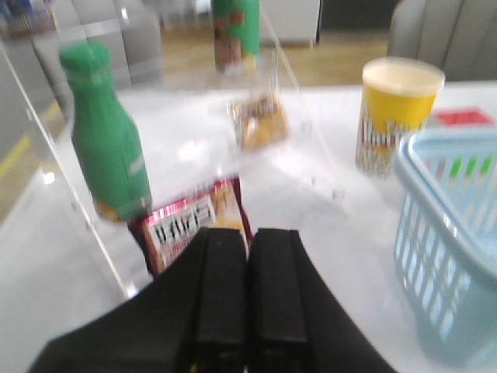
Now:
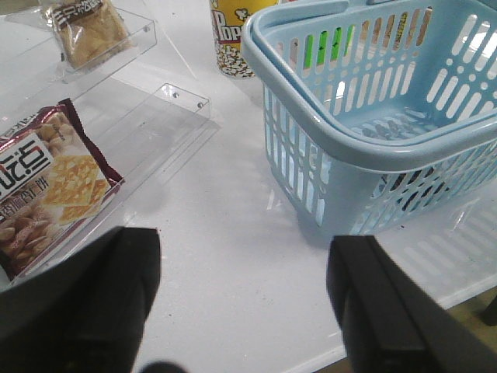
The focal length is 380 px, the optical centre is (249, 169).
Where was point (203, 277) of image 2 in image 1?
hidden
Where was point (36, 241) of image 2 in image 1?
hidden
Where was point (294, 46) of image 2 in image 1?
[441, 165]
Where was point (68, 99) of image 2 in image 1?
[237, 177]
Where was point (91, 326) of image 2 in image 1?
on the gripper
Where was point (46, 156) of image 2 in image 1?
[211, 217]
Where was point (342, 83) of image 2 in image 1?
[483, 202]
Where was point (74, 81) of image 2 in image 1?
[239, 160]
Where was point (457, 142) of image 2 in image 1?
out of view
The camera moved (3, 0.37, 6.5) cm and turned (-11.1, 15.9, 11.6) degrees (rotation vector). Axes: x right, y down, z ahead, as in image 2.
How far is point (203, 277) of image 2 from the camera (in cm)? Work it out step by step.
In image 1: hidden, so can't triangulate
Estimated depth ≈ 39.3 cm
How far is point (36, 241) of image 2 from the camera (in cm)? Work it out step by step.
In image 1: hidden, so can't triangulate
Estimated depth ≈ 37.3 cm
